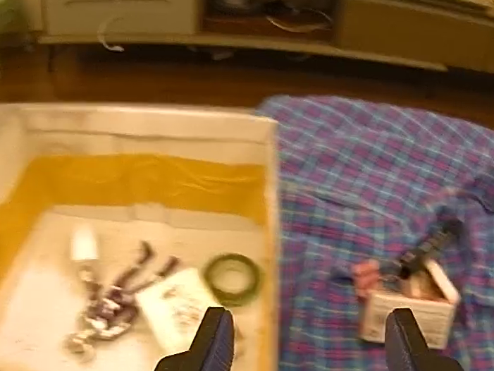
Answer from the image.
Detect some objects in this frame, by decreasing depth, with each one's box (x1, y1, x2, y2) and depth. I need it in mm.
1. green tape roll: [202, 253, 262, 308], 356 mm
2. small white box: [360, 259, 459, 350], 319 mm
3. keychain: [63, 241, 179, 362], 299 mm

